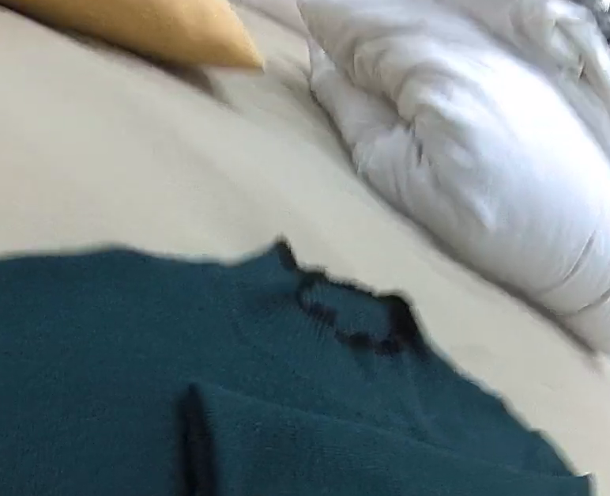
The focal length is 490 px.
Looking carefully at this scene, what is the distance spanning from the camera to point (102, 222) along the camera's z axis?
19.8 cm

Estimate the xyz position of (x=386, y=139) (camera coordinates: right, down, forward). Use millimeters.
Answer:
(95, -126, 544)

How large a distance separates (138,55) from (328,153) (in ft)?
0.730

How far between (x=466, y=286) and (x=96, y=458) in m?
0.404

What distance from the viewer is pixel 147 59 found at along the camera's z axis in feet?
1.441

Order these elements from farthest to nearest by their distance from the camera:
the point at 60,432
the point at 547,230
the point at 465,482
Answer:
the point at 547,230 → the point at 465,482 → the point at 60,432

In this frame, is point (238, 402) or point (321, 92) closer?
point (238, 402)

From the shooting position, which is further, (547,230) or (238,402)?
(547,230)

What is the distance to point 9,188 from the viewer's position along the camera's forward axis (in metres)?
0.179

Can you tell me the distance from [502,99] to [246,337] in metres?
0.402

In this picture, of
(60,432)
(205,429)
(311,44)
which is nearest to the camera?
(60,432)

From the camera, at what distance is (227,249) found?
0.789 ft

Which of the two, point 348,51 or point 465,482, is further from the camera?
point 348,51

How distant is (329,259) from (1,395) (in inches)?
8.80

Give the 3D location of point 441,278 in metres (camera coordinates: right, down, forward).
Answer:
(0.122, 0.022, 0.425)

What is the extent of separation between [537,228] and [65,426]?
490 millimetres

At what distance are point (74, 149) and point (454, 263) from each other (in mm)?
378

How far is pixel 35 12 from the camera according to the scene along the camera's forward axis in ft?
1.239

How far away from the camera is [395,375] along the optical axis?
9.74 inches

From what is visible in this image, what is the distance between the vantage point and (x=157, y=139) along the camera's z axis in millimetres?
297

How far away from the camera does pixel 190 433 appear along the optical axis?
13.8 cm

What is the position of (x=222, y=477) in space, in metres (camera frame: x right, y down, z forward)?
(-0.023, 0.066, 0.128)

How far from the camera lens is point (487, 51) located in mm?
502
